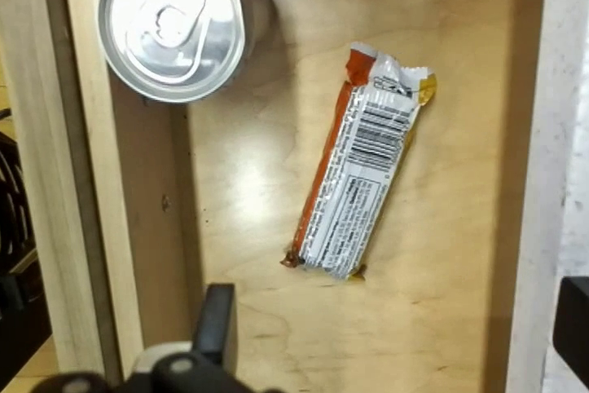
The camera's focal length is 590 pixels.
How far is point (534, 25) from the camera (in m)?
0.302
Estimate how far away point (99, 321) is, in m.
0.257
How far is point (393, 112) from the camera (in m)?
0.296
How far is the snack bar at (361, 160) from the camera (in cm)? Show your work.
True span ≈ 11.6 cm
Endpoints: (326, 272), (394, 60)
Span in the image = √((394 - 326)² + (272 - 60)²) = 223 px
Distance = focal length × true span / span in the image = 590 × 11.6 / 223 = 30.7 cm
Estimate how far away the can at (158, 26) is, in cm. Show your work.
True span ≈ 5.3 cm
Endpoints: (98, 26), (244, 26)
Span in the image = 244 - 98 = 146 px
Distance = focal length × true span / span in the image = 590 × 5.3 / 146 = 21.4 cm
